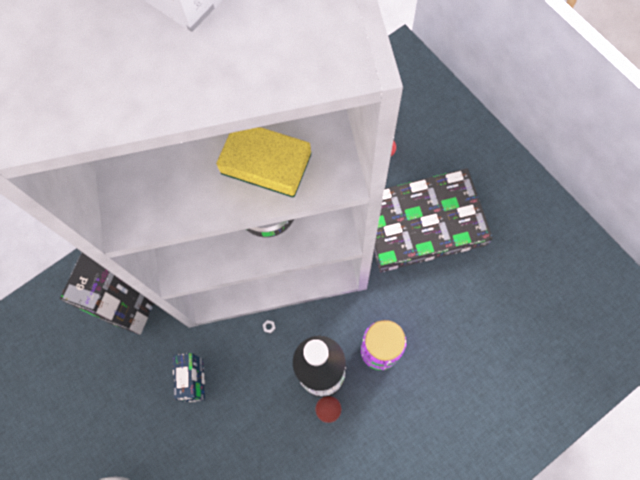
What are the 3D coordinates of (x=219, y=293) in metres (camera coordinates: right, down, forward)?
(-0.178, 0.095, 1.088)

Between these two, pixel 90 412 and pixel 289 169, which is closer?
pixel 289 169

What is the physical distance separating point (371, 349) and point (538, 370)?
1.042ft

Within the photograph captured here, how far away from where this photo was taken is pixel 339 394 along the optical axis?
1.044 m

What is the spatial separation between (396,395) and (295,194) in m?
0.511

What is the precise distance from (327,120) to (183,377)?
50.3 centimetres

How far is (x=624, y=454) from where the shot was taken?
1.739 metres

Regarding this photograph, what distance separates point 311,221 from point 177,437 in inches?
17.57

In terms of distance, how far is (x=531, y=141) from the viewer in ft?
3.964

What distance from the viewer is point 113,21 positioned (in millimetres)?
486

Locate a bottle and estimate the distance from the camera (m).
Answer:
(319, 367), 0.805 m

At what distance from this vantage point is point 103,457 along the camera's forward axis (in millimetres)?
1025

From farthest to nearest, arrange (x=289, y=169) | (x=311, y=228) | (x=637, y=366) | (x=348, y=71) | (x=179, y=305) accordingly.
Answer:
(x=637, y=366), (x=179, y=305), (x=311, y=228), (x=289, y=169), (x=348, y=71)

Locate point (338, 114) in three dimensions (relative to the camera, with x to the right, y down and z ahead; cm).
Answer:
(2.1, -14.3, 69.9)

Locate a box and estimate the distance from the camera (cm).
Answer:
[429,220], 108.8 cm

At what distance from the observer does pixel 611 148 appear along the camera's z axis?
1.020m

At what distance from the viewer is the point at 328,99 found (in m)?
0.459

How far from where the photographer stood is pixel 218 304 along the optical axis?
1.082m
